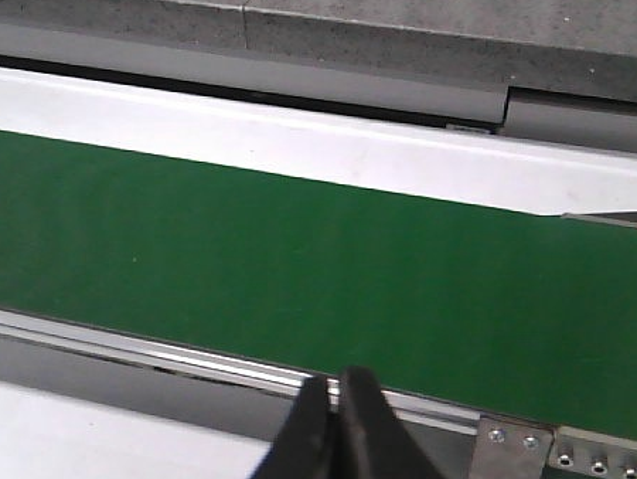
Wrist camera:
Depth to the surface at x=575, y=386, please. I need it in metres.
0.329 metres or so.
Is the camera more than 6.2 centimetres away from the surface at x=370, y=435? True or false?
True
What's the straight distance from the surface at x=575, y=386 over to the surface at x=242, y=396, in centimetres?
The distance is about 16.4 centimetres.
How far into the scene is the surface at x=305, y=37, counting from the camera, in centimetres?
It's about 56.7 centimetres away.
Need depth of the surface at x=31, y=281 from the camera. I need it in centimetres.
The camera is 38.7 centimetres from the surface at x=31, y=281.
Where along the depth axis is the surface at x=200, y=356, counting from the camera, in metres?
The camera is 0.353 metres from the surface at x=200, y=356.
